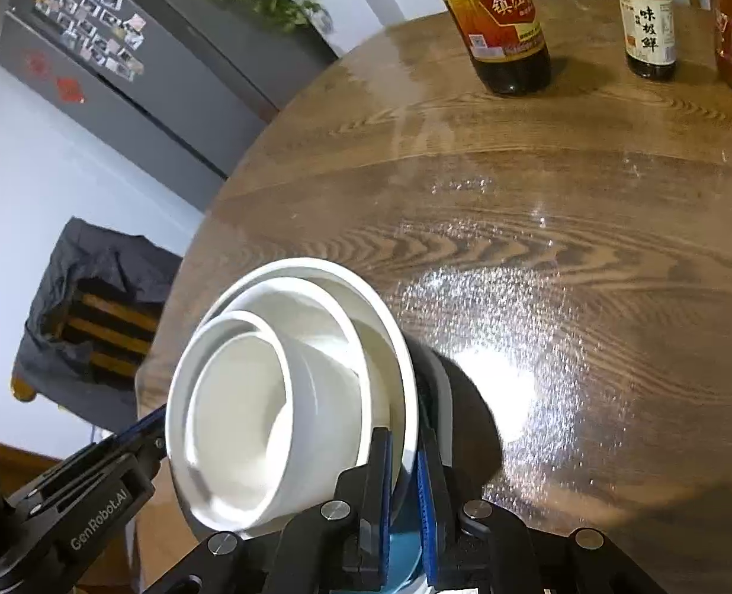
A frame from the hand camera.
1. Now determine: pixel column 151, row 99 or pixel column 344, row 202, which is farther from the camera?
pixel column 151, row 99
2. Which object lies further away from the lens, pixel column 391, row 39 or pixel column 381, row 483?
pixel column 391, row 39
3. Depth of pixel column 522, row 106 from the viewer, in centimeters? Round it. Leave out the unit.
24
4. Estimate how far from the lens pixel column 449, row 238 is. [centimeters] Round it. Leave out the unit.
22
5. Report the depth value at pixel column 634, row 152. [centimeters] Round it. Leave out the unit.
17
